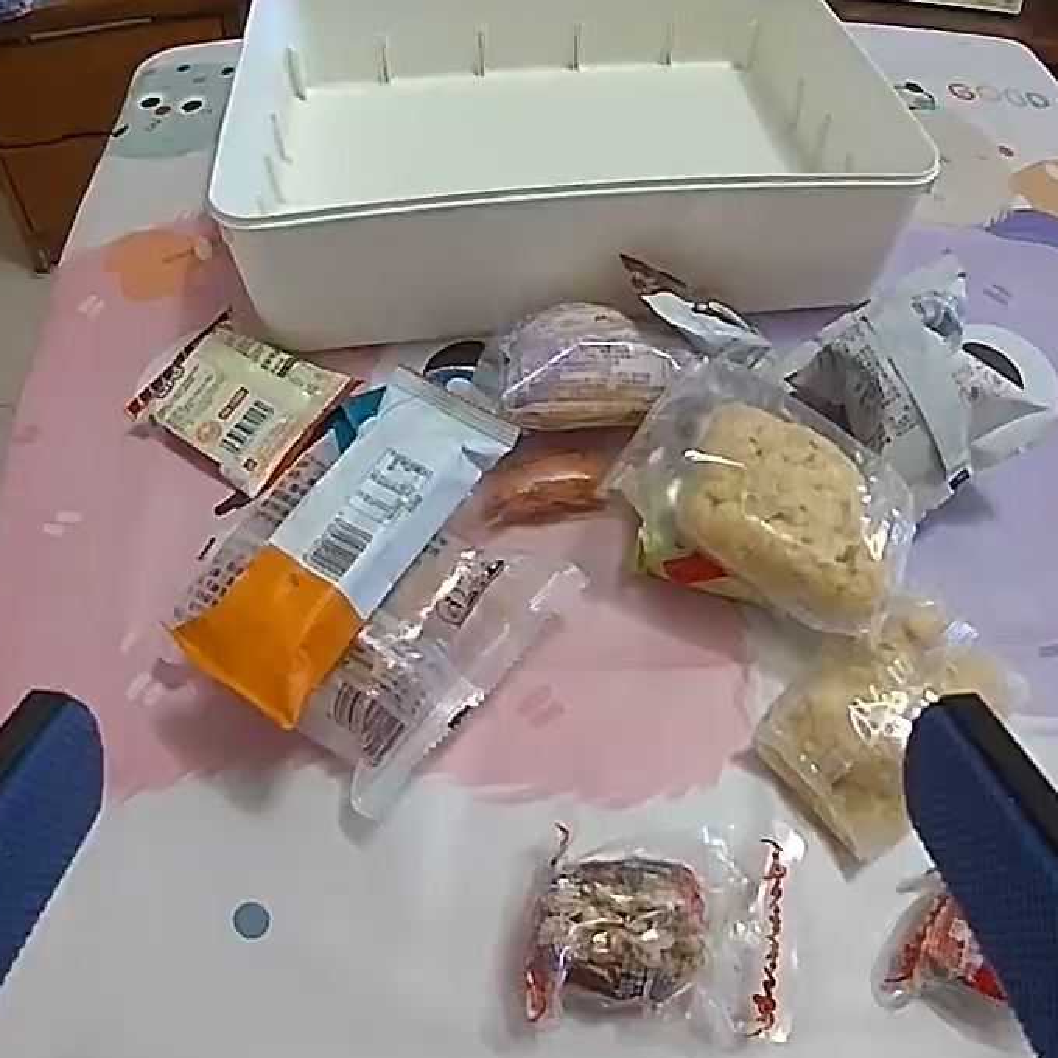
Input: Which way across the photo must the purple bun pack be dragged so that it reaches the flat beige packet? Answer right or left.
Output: left
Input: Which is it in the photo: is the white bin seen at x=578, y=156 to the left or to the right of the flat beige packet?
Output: right
